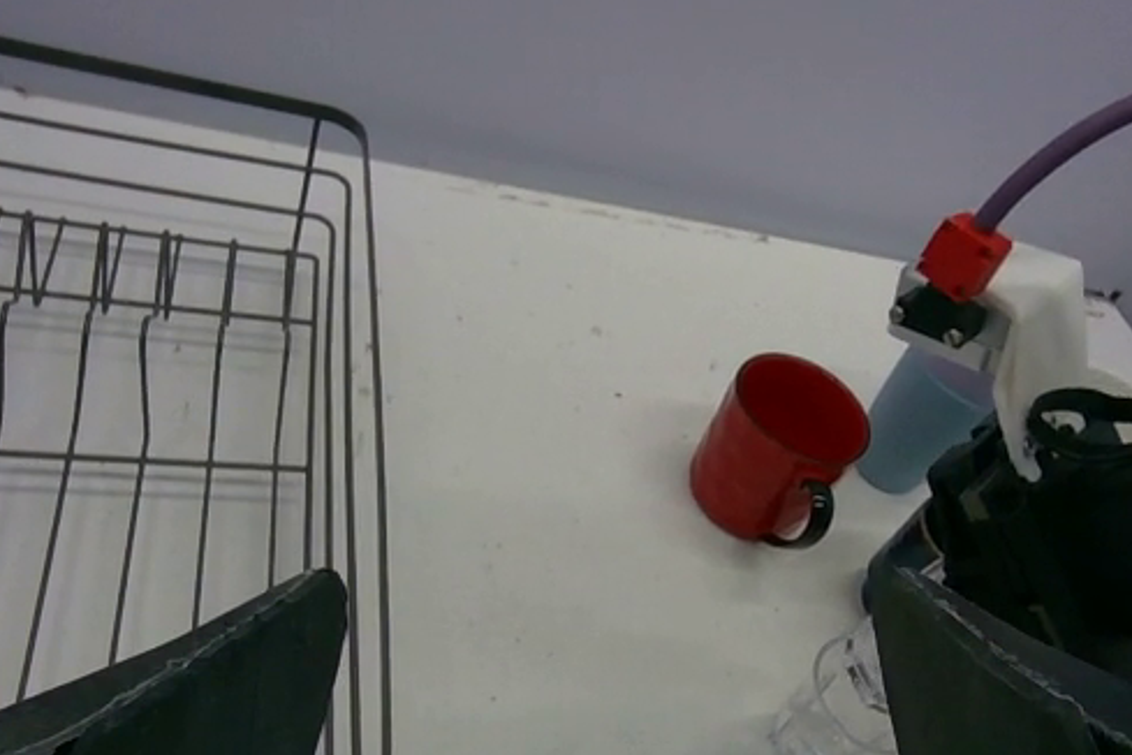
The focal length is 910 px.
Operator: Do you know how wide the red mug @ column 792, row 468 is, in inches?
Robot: 3.1
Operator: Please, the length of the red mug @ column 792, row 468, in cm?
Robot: 11.5
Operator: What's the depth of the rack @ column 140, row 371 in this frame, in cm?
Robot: 48.6
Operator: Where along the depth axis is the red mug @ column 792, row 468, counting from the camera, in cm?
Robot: 51.0
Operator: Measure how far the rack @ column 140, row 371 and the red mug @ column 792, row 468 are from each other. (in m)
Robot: 0.362
